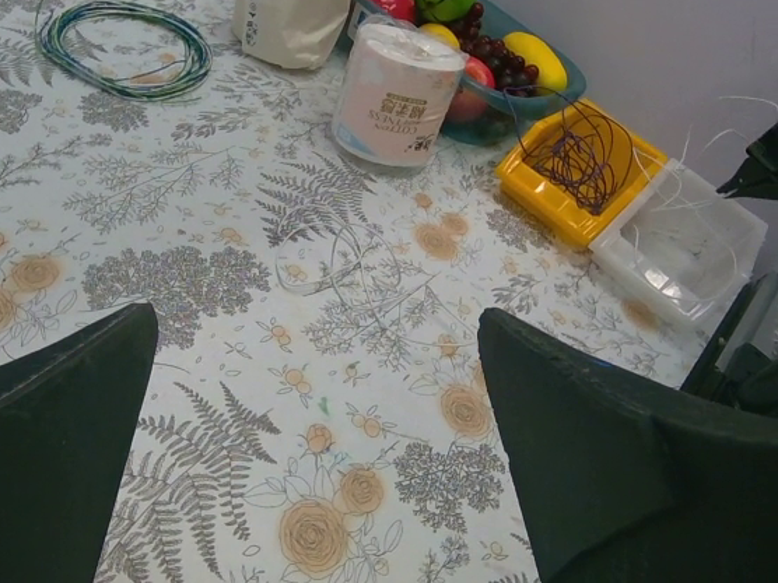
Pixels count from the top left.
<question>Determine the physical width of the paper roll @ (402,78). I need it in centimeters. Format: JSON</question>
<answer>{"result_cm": 10.2}</answer>
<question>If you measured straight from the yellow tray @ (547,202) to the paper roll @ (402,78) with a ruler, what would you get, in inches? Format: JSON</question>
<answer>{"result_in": 8.0}</answer>
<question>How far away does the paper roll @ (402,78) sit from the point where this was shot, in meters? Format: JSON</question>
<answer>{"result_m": 0.489}</answer>
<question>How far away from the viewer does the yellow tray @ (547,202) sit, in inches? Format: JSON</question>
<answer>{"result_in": 22.1}</answer>
